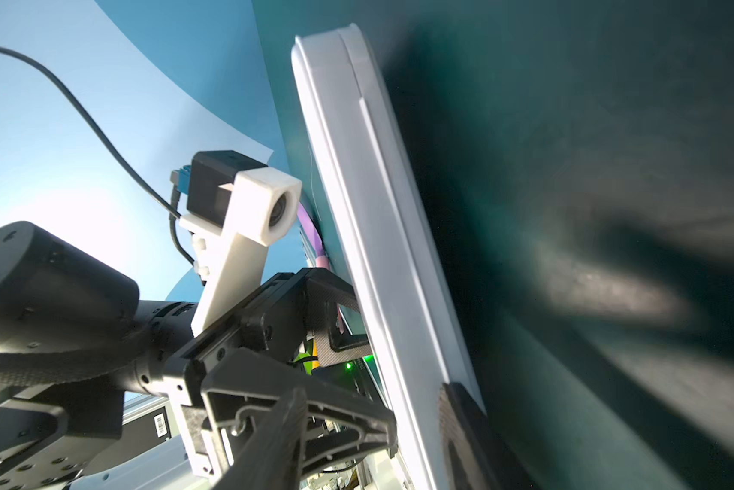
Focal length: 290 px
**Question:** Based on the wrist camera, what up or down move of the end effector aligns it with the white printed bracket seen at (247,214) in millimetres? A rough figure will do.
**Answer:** up by 40 millimeters

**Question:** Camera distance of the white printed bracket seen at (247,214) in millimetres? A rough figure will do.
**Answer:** 138 millimeters

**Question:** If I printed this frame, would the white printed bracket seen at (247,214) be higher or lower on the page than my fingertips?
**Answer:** higher

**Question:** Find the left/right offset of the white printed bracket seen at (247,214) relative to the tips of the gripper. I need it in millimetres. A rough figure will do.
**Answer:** left by 57 millimeters

